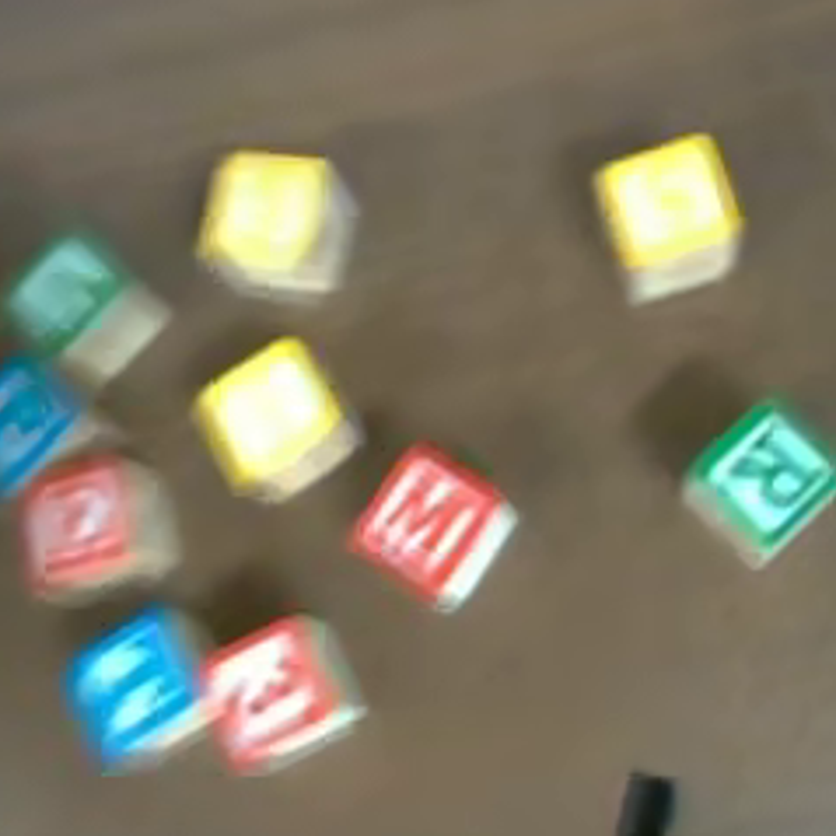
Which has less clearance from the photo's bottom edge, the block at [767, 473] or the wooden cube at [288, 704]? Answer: the wooden cube
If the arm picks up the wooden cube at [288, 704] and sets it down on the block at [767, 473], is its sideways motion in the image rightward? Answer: yes
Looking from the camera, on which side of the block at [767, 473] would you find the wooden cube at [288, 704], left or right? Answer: left
